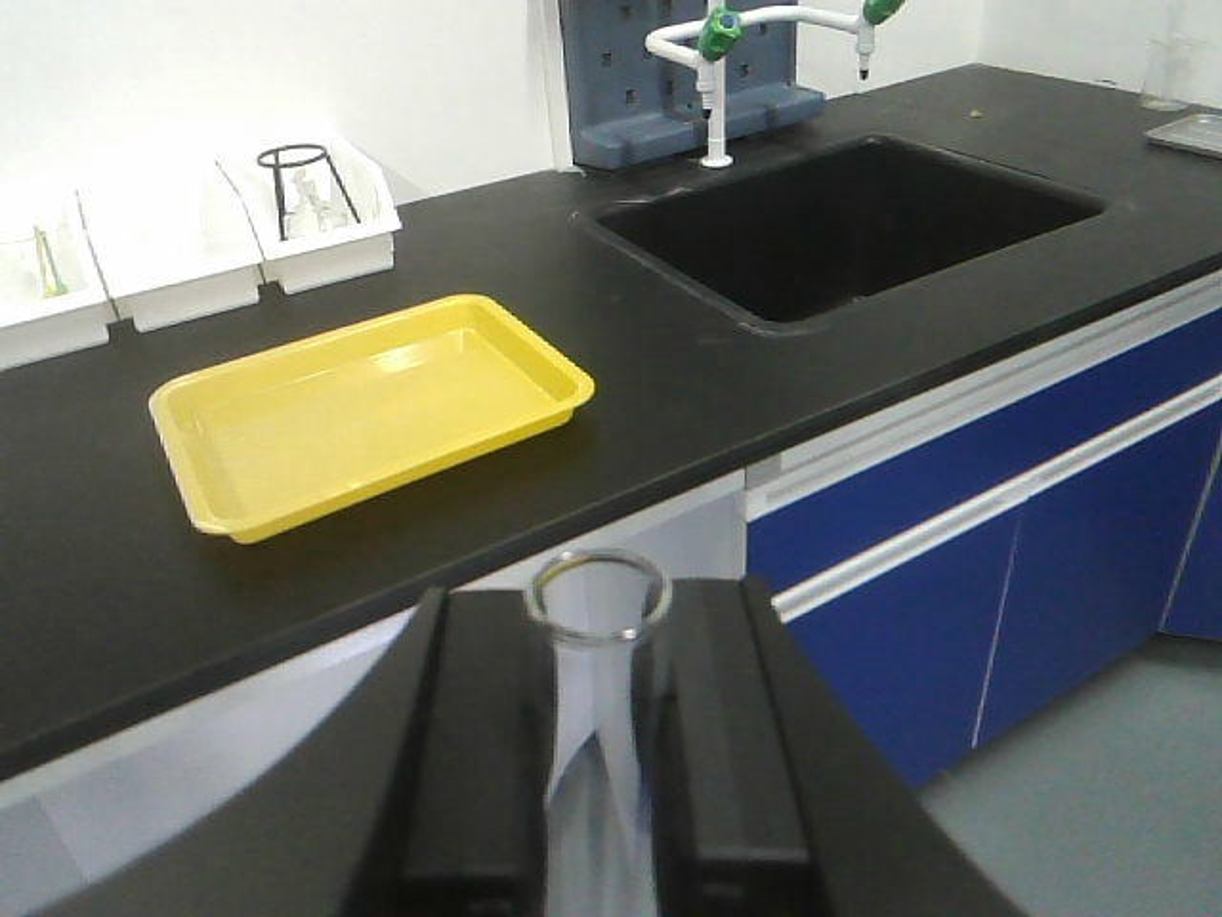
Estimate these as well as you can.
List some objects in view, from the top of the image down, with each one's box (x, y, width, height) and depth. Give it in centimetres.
1. white faucet: [645, 0, 258, 168]; 107.3 cm
2. blue plastic panel: [559, 0, 264, 168]; 139.5 cm
3. clear glass: [1140, 38, 53, 73]; 140.0 cm
4. gray metal tray: [1146, 115, 76, 44]; 127.4 cm
5. white plastic bin: [220, 130, 181, 162]; 115.9 cm
6. black sink: [598, 138, 506, 191]; 140.8 cm
7. white plastic bin: [80, 159, 182, 172]; 118.9 cm
8. white plastic bin: [0, 183, 115, 186]; 95.9 cm
9. yellow tray: [149, 294, 445, 249]; 82.5 cm
10. blue plastic panel: [747, 311, 475, 279]; 91.0 cm
11. blue cabinet: [981, 407, 239, 334]; 122.9 cm
12. blue cabinet: [1163, 455, 59, 185]; 141.6 cm
13. blue cabinet: [790, 510, 226, 275]; 109.2 cm
14. clear glass: [527, 550, 145, 367]; 11.2 cm

